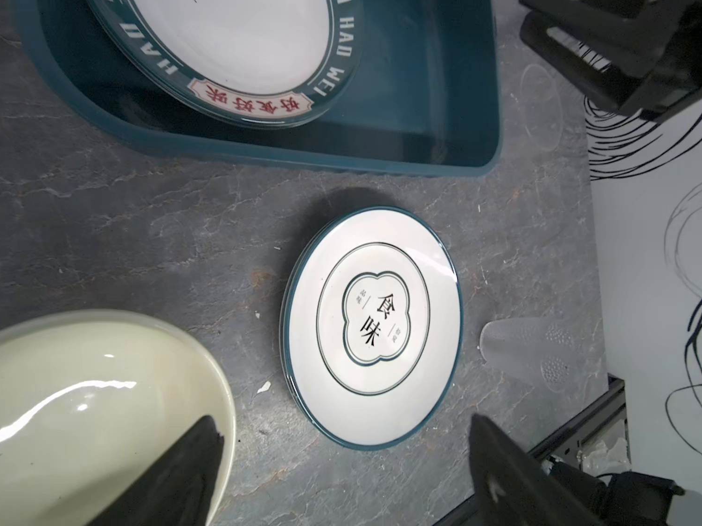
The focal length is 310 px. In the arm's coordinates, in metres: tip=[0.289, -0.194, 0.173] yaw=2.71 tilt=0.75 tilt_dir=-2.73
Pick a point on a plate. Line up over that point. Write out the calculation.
Plate: pixel (244, 39)
Going straight down, the gripper lands at: (222, 338)
Offset right in the image ≈ 0.007 m
Offset up in the image ≈ 0.211 m
Image right, in the arm's axes = (cos(yaw), sin(yaw)) = (cos(2.71), sin(2.71)) = (-0.908, 0.418)
Image up, in the arm's axes = (-sin(yaw), cos(yaw)) = (-0.418, -0.908)
Move = offset right × image right + offset up × image up = 0.007 × (-0.908, 0.418) + 0.211 × (-0.418, -0.908) = (-0.095, -0.189) m
New position = tip + move = (0.289, -0.194) + (-0.095, -0.189) = (0.194, -0.383) m
Length of the move = √((-0.095)² + (-0.189)²) = 0.212 m
Lined up already (within 0.02 m)? 0.212 ≥ 0.02, so no
